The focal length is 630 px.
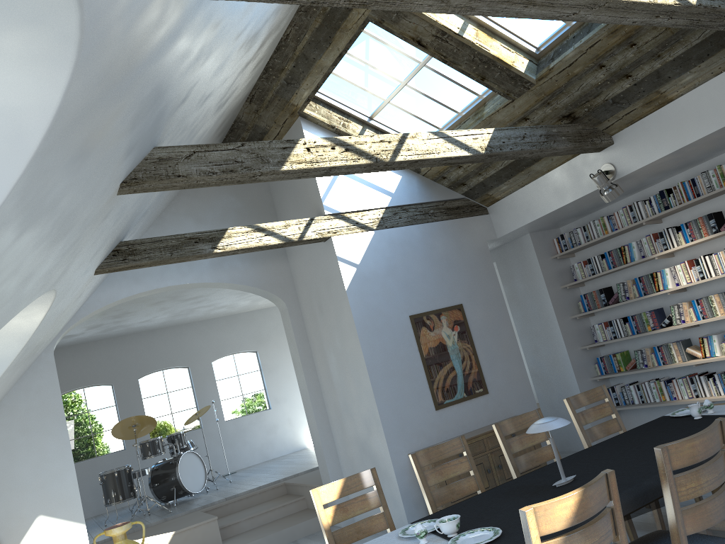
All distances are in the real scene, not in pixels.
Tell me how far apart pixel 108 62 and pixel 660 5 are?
290 centimetres

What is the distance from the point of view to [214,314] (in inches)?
474

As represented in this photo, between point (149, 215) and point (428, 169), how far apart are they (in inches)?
123

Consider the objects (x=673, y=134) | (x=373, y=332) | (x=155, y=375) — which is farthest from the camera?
(x=155, y=375)

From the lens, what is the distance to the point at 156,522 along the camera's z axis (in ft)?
26.2

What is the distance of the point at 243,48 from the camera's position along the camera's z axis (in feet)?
14.4

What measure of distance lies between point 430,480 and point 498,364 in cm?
320

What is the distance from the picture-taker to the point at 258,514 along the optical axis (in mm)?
7764

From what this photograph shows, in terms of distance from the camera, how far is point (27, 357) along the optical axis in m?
5.59

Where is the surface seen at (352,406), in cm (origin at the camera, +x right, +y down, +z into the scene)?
(-10, 147, 686)

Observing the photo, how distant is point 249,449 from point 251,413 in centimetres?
70

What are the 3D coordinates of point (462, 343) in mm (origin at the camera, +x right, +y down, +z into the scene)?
(1127, 800, 7061)

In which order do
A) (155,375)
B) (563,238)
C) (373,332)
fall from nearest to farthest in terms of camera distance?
(373,332) < (563,238) < (155,375)

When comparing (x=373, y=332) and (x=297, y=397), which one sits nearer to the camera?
(x=373, y=332)

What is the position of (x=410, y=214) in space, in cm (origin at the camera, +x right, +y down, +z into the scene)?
(55, -66, 723)

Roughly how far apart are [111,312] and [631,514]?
317 inches

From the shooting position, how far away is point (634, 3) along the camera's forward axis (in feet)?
10.9

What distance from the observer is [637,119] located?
5.80m

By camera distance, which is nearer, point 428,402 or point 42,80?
point 42,80

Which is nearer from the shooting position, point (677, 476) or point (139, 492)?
point (677, 476)

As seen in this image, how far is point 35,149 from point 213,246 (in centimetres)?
395

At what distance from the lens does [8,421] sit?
6025mm

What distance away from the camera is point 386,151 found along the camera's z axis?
482cm
